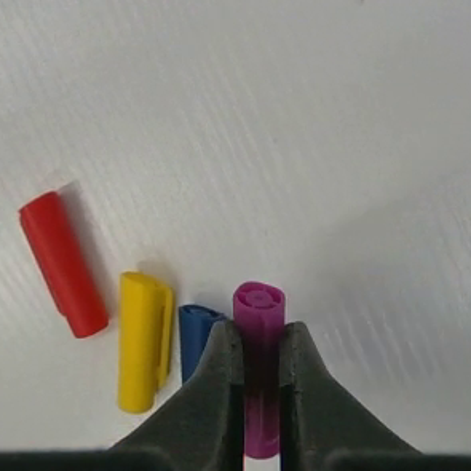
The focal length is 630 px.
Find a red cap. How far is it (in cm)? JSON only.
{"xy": [51, 237], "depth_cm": 17.2}
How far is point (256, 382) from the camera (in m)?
0.13
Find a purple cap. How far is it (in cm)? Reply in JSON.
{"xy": [261, 302], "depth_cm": 13.9}
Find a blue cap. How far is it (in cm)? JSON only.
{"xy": [197, 318], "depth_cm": 17.4}
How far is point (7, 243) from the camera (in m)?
0.18
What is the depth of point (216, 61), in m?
0.17
